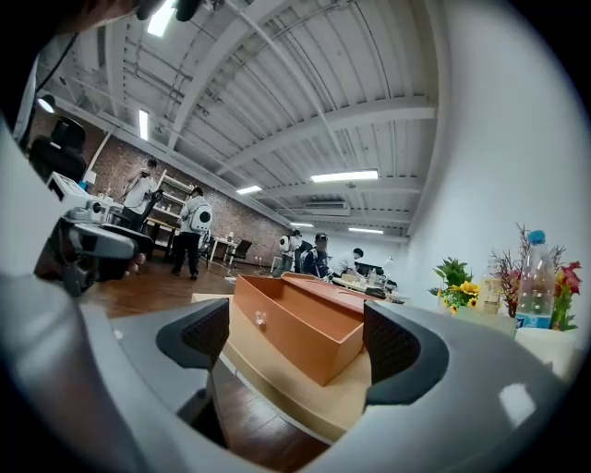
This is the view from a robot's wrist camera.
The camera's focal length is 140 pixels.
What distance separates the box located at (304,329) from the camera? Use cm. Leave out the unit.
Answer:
12.9
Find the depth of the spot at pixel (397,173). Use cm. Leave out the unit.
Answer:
244.7
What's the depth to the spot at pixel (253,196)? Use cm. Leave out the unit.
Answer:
518.5
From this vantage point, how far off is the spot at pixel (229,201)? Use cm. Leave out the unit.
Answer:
496.1
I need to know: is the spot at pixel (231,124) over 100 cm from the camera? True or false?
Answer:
True.
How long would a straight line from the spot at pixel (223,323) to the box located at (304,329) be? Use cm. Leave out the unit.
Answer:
8.2
